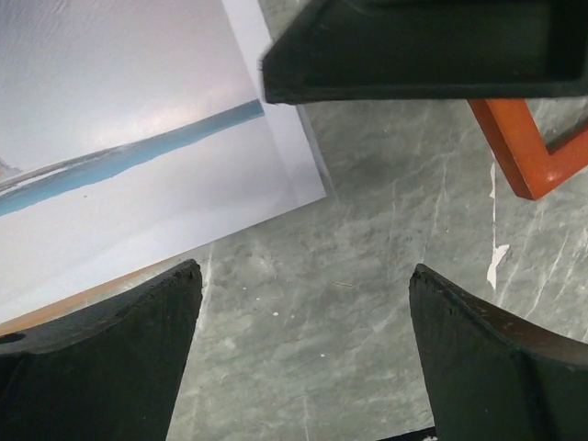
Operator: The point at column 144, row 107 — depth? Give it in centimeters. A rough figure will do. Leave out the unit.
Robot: 21
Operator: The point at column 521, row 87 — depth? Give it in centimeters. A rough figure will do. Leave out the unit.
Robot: 9
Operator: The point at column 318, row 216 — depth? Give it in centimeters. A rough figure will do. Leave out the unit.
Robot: 24
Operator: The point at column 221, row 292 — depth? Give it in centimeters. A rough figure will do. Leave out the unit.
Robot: 24
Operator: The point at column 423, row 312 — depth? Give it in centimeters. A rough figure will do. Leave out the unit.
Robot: 13
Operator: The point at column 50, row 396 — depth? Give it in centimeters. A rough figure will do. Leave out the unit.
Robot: 7
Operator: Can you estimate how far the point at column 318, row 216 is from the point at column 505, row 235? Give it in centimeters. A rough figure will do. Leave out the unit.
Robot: 13
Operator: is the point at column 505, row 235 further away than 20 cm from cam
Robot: yes
